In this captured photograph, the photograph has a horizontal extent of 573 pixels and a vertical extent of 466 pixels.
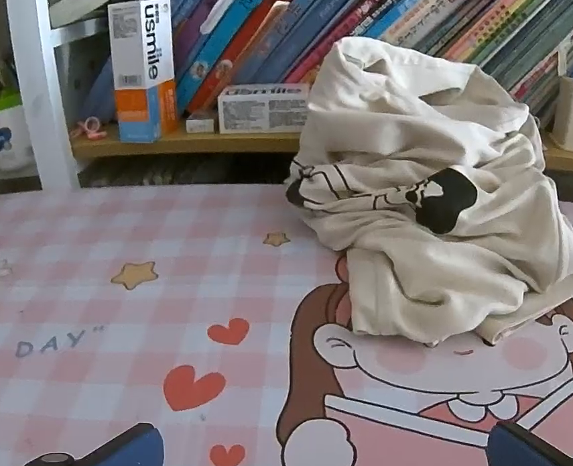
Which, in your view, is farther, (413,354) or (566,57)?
(566,57)

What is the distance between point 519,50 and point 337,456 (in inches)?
17.84

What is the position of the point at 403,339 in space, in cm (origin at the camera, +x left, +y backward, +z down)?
(-6.6, -27.6, 6.0)

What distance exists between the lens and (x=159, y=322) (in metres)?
0.299

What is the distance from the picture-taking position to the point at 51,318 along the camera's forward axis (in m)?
0.307

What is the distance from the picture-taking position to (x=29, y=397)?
0.802 feet

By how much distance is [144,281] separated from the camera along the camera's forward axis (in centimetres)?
34.0

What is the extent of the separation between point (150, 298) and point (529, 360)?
24.0cm

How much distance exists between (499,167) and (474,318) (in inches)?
5.58

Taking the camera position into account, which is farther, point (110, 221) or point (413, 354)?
point (110, 221)

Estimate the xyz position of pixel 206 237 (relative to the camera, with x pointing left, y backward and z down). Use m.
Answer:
(0.063, -0.388, 0.003)

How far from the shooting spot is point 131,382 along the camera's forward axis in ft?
0.836

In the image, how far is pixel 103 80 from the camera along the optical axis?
21.00 inches

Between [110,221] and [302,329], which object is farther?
[110,221]

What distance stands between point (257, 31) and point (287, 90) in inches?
2.96

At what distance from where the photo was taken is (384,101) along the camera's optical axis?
1.166ft

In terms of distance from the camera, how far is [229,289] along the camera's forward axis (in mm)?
327
